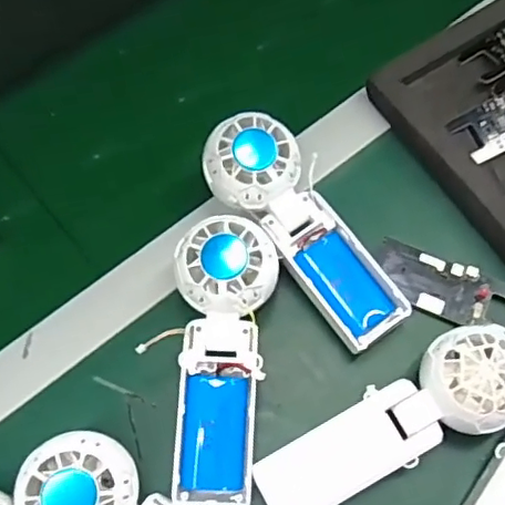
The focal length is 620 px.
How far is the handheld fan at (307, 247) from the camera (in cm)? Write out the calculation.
Opposite edges: (221, 121), (384, 335)
Real size ≈ 17.8 cm
Size in the image = √((384 - 221)² + (335 - 121)²) = 269 px
Distance from the camera = focal length · real size / size in the image = 620 · 17.8 / 269 = 41.0 cm
